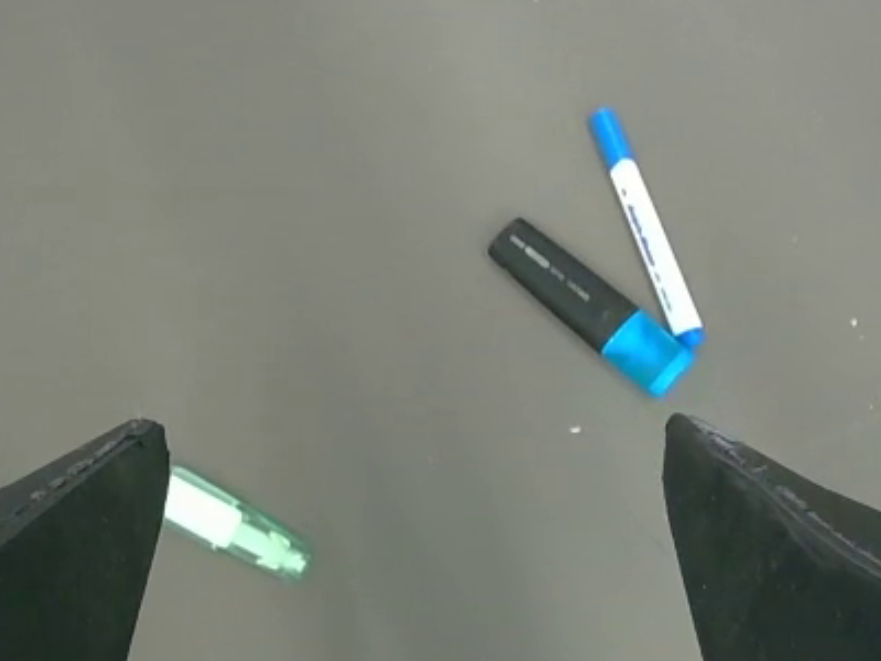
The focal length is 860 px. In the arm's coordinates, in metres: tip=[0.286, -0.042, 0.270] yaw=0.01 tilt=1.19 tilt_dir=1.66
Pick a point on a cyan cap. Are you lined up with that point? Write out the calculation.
Cyan cap: at (640, 348)
Going straight down, the gripper lands at: (538, 537)
Gap right in the image ≈ 0.050 m
Gap up in the image ≈ 0.079 m
Image right, in the arm's axes = (cos(yaw), sin(yaw)) = (cos(0.01), sin(0.01)) = (1.000, 0.010)
Image up, in the arm's axes = (-sin(yaw), cos(yaw)) = (-0.010, 1.000)
Move = gap right × image right + gap up × image up = 0.050 × (1.000, 0.010) + 0.079 × (-0.010, 1.000) = (0.049, 0.080) m
Target = tip + move = (0.286, -0.042) + (0.049, 0.080) = (0.335, 0.038) m
Distance to move = √(0.049² + 0.080²) = 0.094 m
Lined up (within 0.02 m)? 0.094 ≥ 0.02, so no
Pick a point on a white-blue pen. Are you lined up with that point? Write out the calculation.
White-blue pen: at (679, 310)
Going straight down, the gripper lands at: (538, 537)
Gap right in the image ≈ 0.069 m
Gap up in the image ≈ 0.096 m
Image right, in the arm's axes = (cos(yaw), sin(yaw)) = (cos(0.01), sin(0.01)) = (1.000, 0.010)
Image up, in the arm's axes = (-sin(yaw), cos(yaw)) = (-0.010, 1.000)
Move = gap right × image right + gap up × image up = 0.069 × (1.000, 0.010) + 0.096 × (-0.010, 1.000) = (0.068, 0.097) m
Target = tip + move = (0.286, -0.042) + (0.068, 0.097) = (0.354, 0.055) m
Distance to move = √(0.068² + 0.097²) = 0.118 m
Lined up (within 0.02 m)? 0.118 ≥ 0.02, so no
